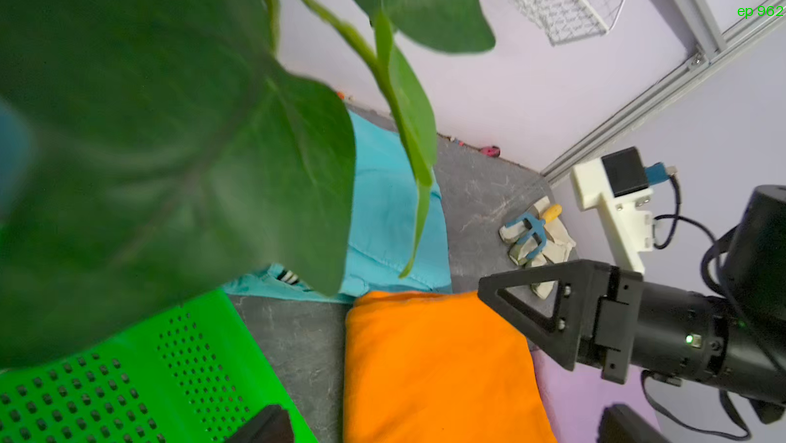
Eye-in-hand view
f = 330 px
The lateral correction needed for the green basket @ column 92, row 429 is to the left.
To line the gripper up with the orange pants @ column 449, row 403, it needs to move 1.2 cm to the right.
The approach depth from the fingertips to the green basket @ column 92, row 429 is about 6.9 cm.
